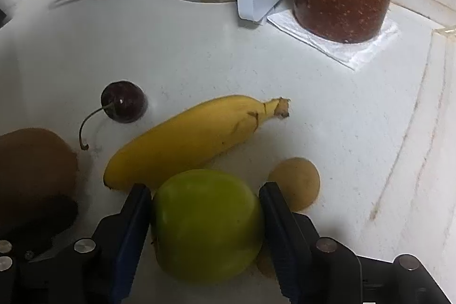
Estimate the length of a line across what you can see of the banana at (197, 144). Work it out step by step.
True size ≈ 2.9 cm
Edges: (182, 112), (207, 163)
Size in the image = √((207 − 182)² + (163 − 112)²) = 57 px
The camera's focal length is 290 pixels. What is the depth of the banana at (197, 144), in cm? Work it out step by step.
Depth = focal length × true size ÷ size in the image = 290 × 2.9 ÷ 57 = 14.8 cm
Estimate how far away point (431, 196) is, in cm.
12.4
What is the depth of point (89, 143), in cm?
18.0
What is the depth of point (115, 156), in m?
0.145
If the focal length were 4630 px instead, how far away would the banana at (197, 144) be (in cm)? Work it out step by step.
Depth = focal length × true size ÷ size in the image = 4630 × 2.9 ÷ 57 = 235.6 cm
